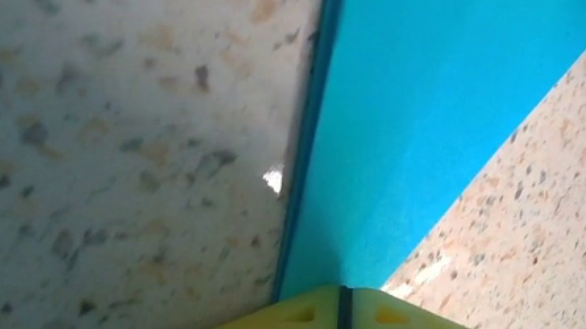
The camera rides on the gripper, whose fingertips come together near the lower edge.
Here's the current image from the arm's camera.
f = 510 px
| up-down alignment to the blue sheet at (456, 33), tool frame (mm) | up 46 |
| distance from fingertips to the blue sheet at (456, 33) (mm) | 55 |
